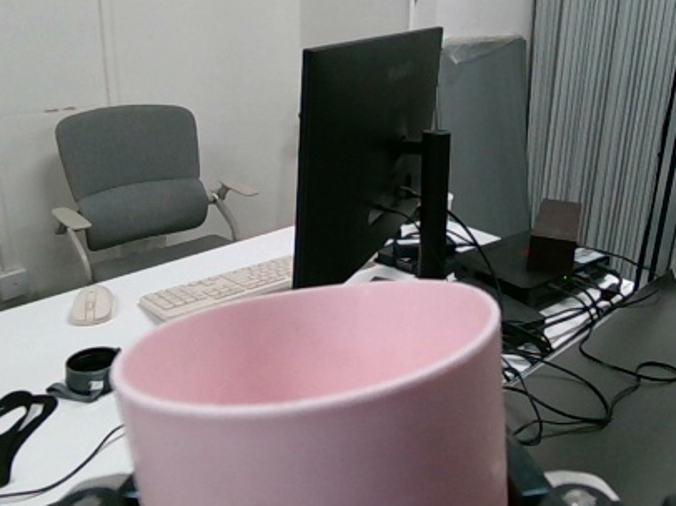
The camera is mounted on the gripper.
> distance camera point <145, 70>
I need it in m.
2.27 metres
> Tell me how far it is between point <127, 233> and the pink cup seen at <320, 448>. I need it in m.
2.13 metres
> What distance is the pink cup seen at <320, 448> from the camera at? I need it in m.
0.09 metres
> Has point <127, 233> got more than 0.94 metres of space between it and the camera? Write 1 for yes and 0 for no.
1
> What is the distance between the camera and point <54, 55>? I need it in m.
2.06 metres
